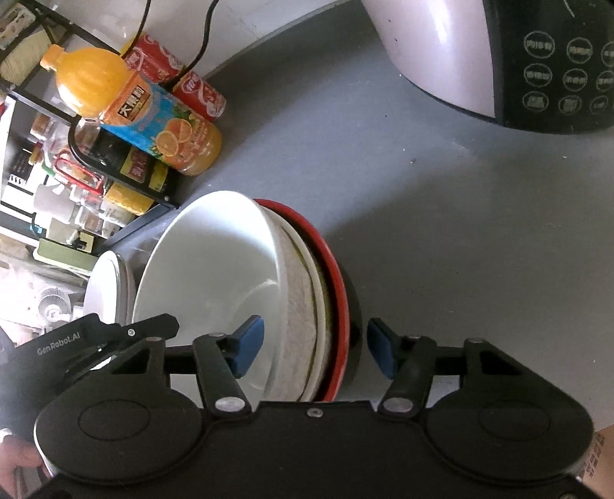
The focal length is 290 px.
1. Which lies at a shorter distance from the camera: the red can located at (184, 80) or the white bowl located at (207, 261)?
white bowl
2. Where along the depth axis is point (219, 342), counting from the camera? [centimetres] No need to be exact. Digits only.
9
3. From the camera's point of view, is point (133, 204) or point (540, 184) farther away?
point (133, 204)
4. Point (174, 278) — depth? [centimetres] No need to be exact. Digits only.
19
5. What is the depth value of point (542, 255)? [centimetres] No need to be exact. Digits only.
15
